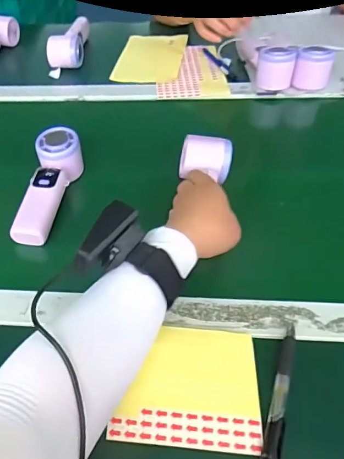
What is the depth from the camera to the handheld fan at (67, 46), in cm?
83.0
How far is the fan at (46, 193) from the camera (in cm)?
52.3
